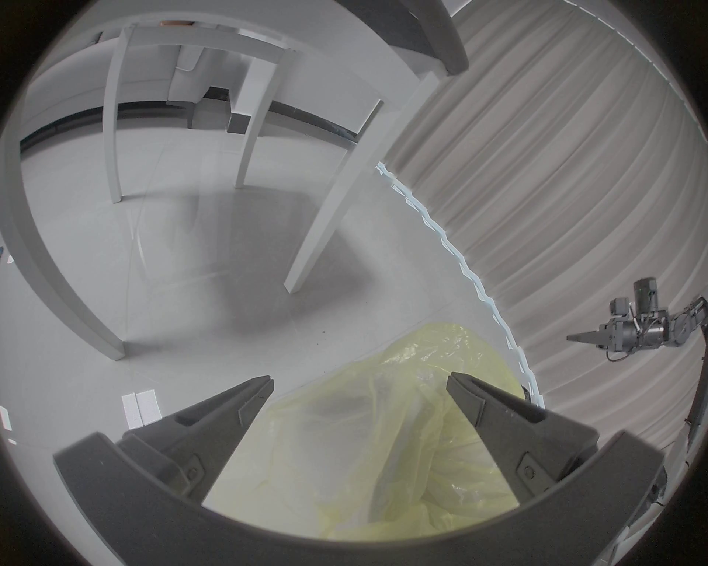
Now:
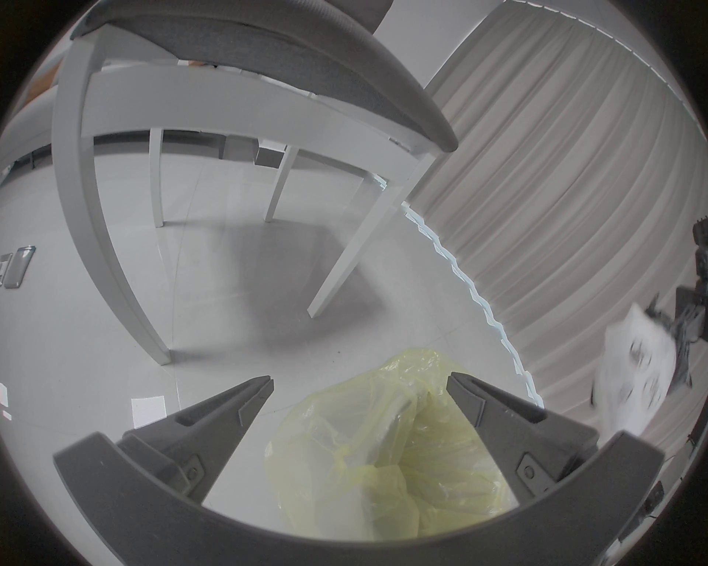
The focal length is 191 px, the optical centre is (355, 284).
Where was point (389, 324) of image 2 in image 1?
[380, 299]
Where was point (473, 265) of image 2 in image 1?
[463, 238]
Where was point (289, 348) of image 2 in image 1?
[264, 331]
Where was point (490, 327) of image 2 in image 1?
[482, 302]
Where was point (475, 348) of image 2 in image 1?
[469, 322]
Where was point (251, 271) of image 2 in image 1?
[218, 242]
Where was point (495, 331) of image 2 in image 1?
[486, 307]
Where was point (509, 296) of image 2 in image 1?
[501, 270]
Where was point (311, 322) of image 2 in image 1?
[289, 298]
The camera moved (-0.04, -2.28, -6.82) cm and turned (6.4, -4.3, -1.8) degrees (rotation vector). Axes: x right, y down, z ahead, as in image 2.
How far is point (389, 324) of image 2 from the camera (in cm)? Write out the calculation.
Same point in image 1: (380, 299)
Lens distortion: small
Corrected for the turn = (380, 299) rotated by (-6.4, 4.3, 1.8) degrees = (394, 322)
Disparity in x = 394 - 389 = 5 px, too small to triangulate
Estimated depth ≈ 58.7 cm
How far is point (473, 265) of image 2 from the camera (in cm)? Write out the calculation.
Same point in image 1: (463, 238)
Lens distortion: too large to triangulate
Estimated depth ≈ 119.4 cm
